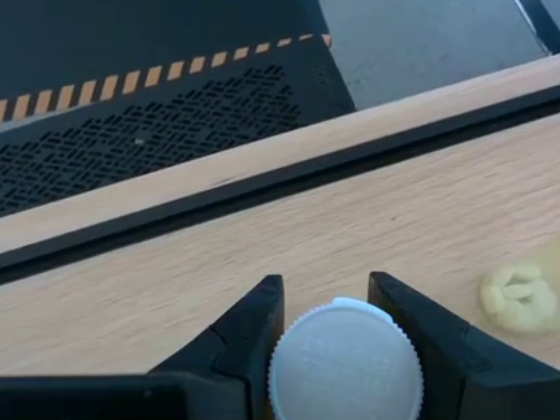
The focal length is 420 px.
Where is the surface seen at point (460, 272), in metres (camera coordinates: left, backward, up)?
(-0.060, -0.138, -0.021)

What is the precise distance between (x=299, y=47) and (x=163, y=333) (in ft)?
1.61

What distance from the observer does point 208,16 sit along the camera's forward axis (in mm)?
1218

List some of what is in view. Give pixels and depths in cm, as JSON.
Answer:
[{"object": "white-capped bottle", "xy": [343, 375], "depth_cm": 6.8}]

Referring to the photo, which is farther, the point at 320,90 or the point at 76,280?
the point at 320,90

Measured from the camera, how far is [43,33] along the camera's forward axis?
1.24m

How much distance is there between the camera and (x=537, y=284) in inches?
5.06

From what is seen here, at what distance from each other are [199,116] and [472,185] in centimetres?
42.3

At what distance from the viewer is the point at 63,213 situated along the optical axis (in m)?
0.19

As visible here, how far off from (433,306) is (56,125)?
1.828ft

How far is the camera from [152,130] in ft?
1.71

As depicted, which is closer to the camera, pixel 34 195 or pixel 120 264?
pixel 120 264

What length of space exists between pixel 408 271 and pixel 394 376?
0.07 meters

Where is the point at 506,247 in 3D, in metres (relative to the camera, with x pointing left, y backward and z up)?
(-0.076, -0.140, -0.013)

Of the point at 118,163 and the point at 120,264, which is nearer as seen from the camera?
the point at 120,264

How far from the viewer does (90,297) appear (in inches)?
5.48

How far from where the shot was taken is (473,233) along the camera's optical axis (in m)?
0.14

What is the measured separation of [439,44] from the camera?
1183mm
